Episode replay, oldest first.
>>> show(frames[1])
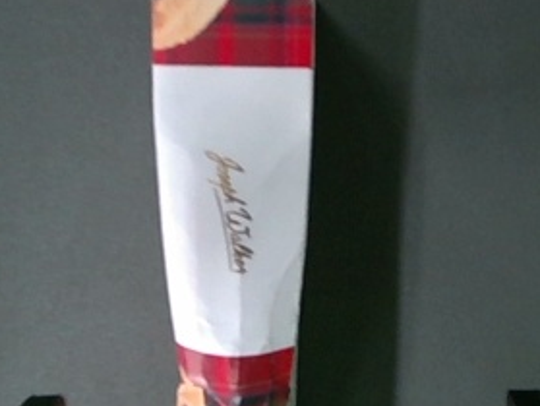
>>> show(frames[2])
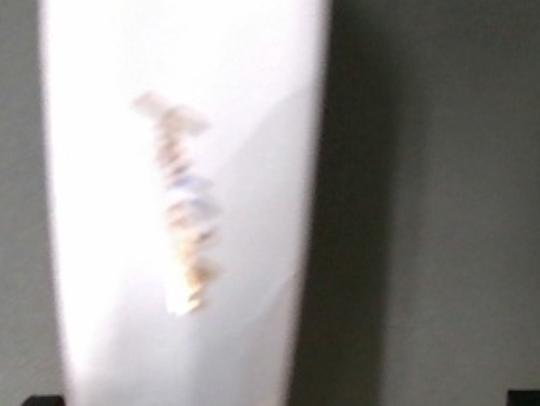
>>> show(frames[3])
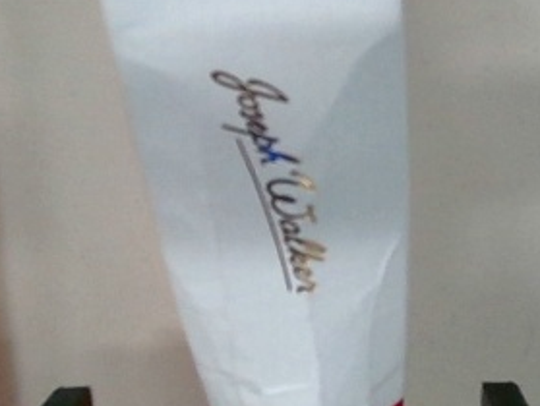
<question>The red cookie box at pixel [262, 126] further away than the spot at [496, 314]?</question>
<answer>no</answer>
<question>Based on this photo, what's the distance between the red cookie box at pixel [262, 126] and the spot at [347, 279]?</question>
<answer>Estimated: 2.6 centimetres.</answer>
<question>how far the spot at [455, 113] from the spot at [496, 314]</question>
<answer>Best guess: 5.6 centimetres.</answer>
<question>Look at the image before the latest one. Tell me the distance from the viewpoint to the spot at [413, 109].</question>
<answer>I'd estimate 18.9 centimetres.</answer>
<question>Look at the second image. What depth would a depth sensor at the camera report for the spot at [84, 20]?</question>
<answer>It's about 10.6 centimetres away.</answer>
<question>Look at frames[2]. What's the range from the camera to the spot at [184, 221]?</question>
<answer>Approximately 10.9 centimetres.</answer>
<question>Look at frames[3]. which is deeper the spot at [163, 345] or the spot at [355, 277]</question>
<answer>Farther: the spot at [163, 345]</answer>
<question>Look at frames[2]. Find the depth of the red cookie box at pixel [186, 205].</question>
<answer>The camera is 10.9 centimetres from the red cookie box at pixel [186, 205].</answer>
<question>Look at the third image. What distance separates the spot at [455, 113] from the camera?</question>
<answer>I'd say 18.0 centimetres.</answer>
